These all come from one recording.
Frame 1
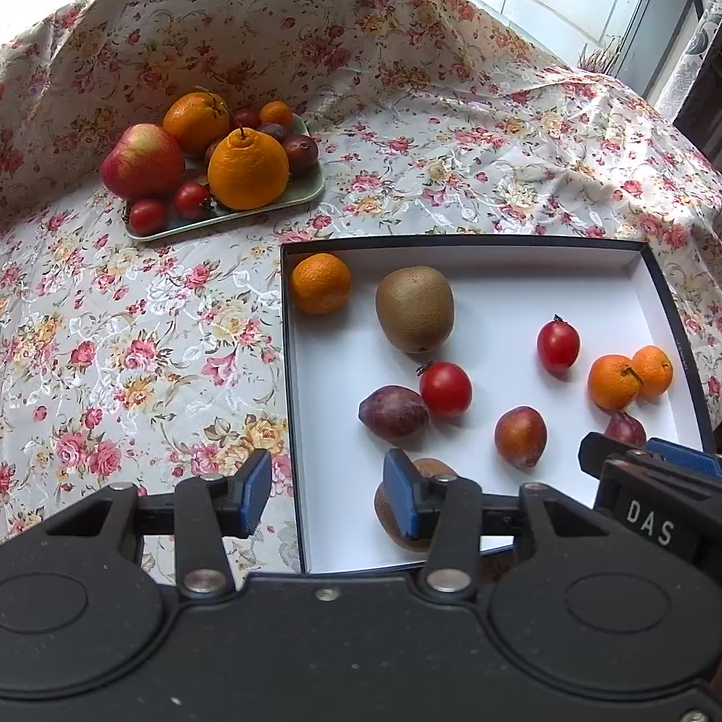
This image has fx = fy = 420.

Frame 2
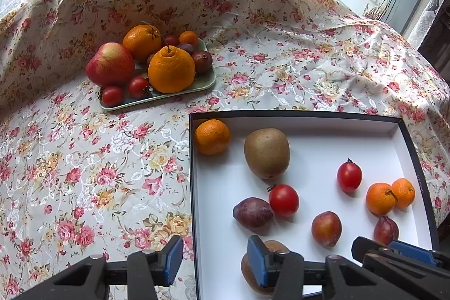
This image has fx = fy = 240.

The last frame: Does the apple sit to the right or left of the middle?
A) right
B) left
B)
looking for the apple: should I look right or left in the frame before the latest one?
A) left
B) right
A)
